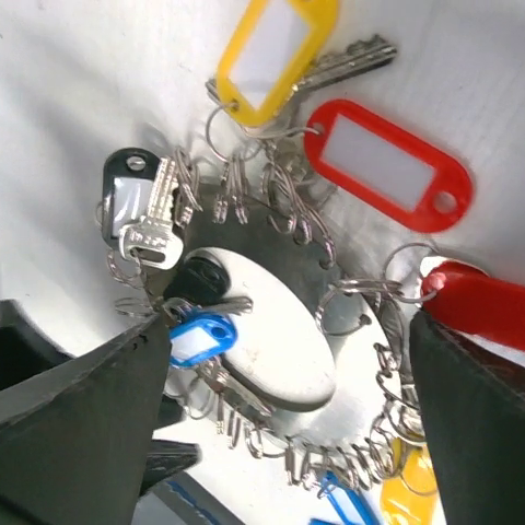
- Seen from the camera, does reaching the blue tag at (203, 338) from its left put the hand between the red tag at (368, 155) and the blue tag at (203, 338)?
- no
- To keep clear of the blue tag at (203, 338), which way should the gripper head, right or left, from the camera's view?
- right
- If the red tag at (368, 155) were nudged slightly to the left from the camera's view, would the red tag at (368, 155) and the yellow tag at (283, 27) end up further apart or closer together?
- closer together
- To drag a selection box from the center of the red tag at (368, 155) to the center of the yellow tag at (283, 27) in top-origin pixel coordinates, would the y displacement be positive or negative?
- negative
